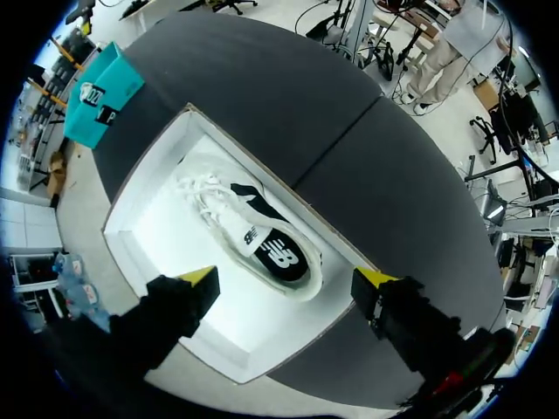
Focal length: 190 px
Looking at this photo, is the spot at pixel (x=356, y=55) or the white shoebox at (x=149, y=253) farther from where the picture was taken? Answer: spot at pixel (x=356, y=55)
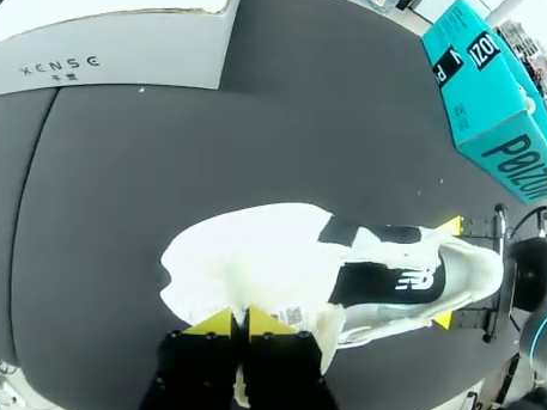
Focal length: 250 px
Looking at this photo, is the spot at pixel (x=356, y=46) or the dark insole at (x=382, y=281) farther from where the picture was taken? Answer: spot at pixel (x=356, y=46)
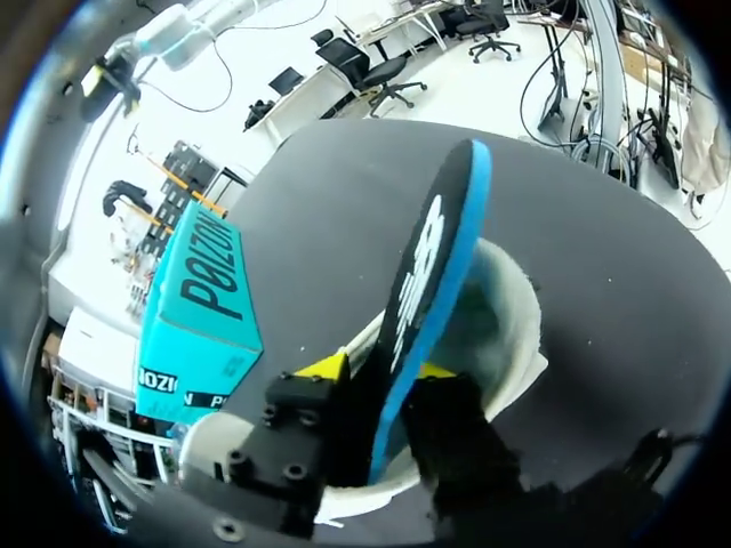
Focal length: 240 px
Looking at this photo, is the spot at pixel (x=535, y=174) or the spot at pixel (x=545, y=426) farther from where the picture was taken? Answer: spot at pixel (x=535, y=174)
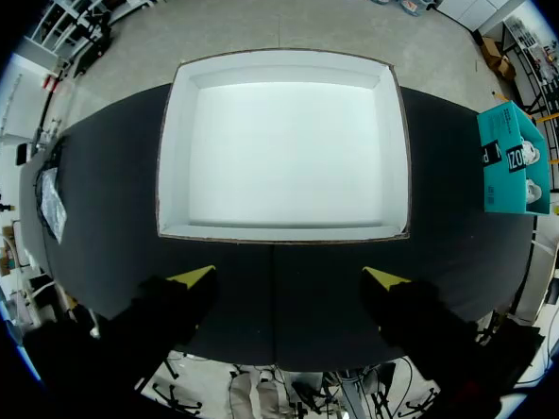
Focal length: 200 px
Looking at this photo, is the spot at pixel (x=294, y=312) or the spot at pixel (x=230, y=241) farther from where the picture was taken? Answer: spot at pixel (x=294, y=312)
